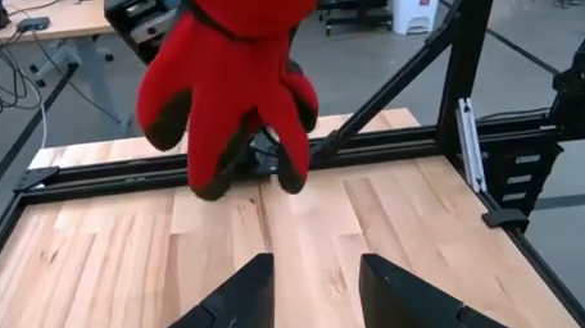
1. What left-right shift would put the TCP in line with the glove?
Should be 4.0 centimeters left.
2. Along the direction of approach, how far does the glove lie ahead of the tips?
Around 12.4 centimeters to go.
